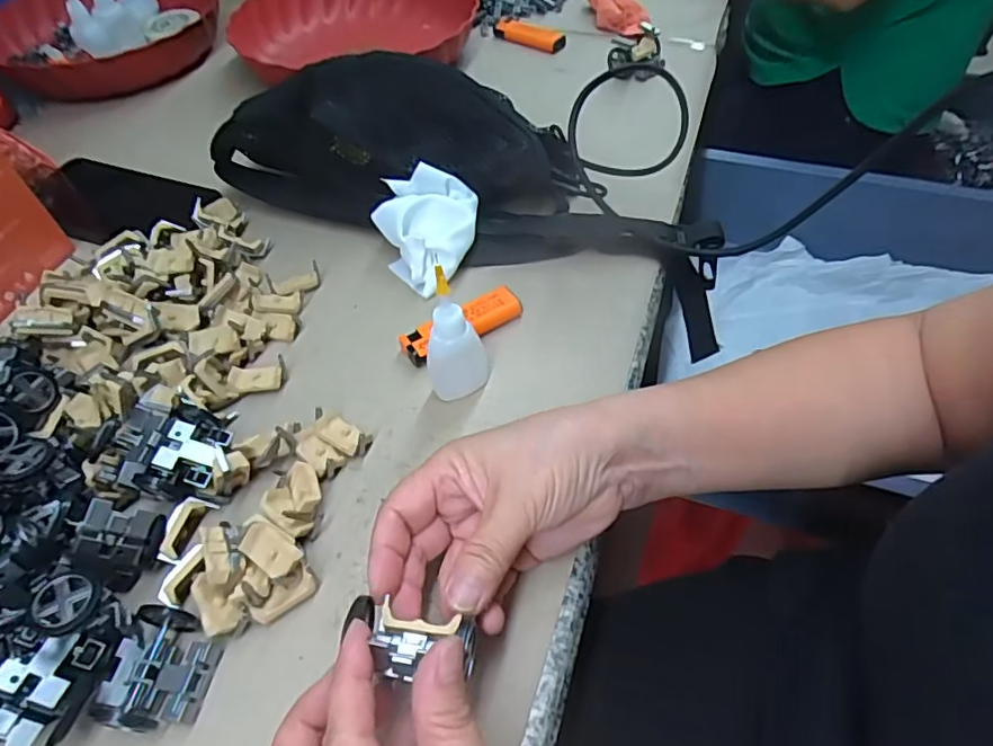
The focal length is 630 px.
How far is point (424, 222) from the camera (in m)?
0.416
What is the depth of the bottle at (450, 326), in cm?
35.2
